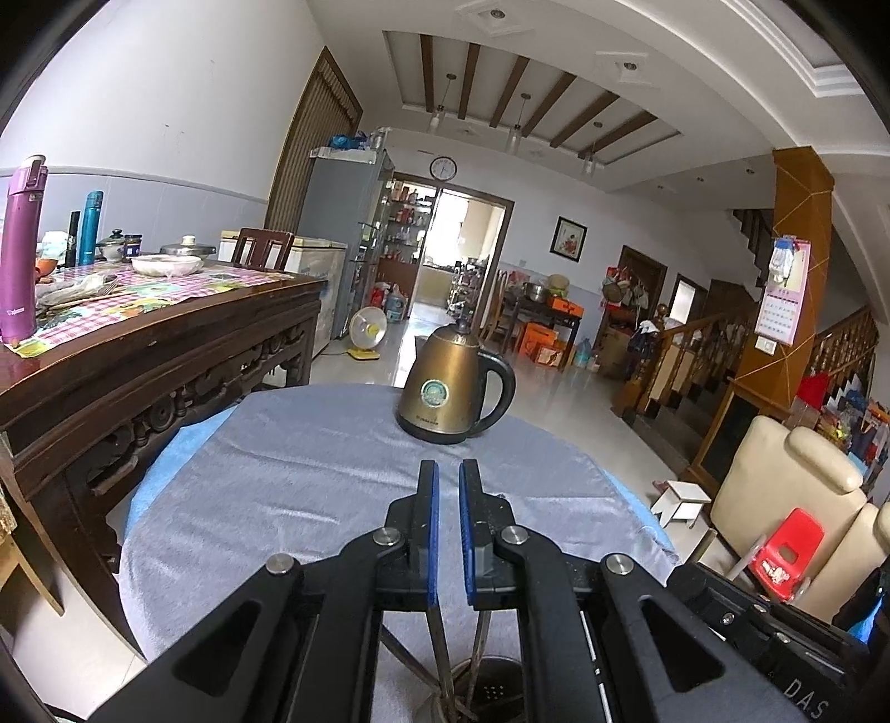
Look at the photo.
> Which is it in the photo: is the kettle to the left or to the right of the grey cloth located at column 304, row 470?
right
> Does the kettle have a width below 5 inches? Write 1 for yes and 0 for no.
0
